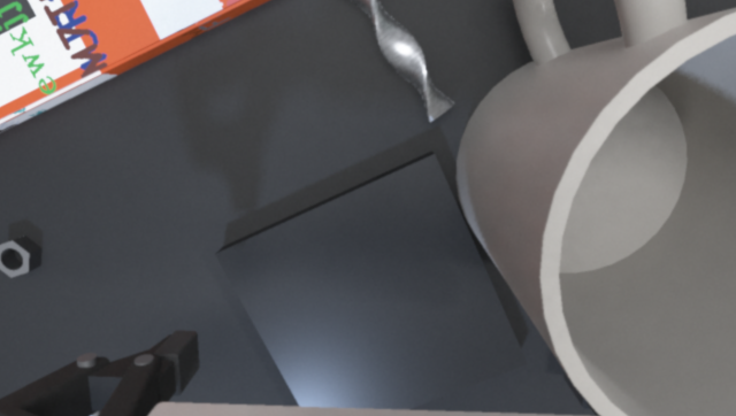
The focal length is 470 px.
point column 247, row 168 camera distance	17 cm.
front-most of the mug located at column 680, row 207, point column 690, row 385	Point column 690, row 385.
the nut located at column 12, row 262 camera depth	18 cm.
the tile located at column 375, row 295 distance from lens	17 cm.
